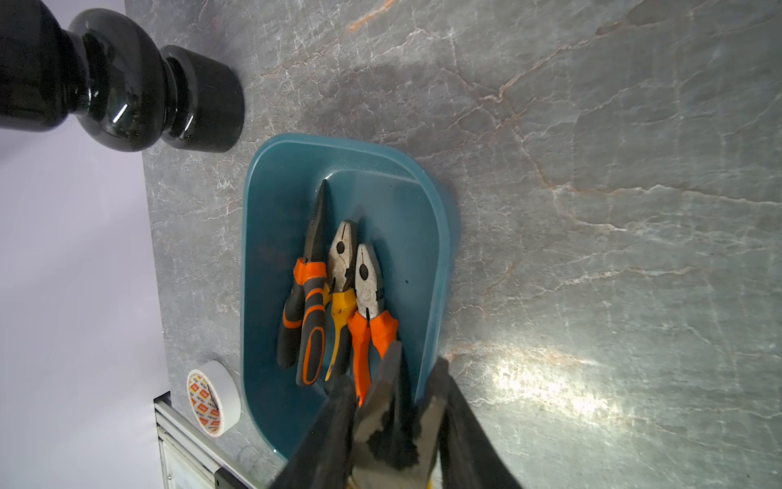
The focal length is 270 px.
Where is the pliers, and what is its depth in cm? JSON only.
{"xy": [373, 323], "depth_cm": 22.5}
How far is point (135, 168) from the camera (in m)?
0.446
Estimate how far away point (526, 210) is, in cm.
17.7
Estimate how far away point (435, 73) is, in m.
0.194
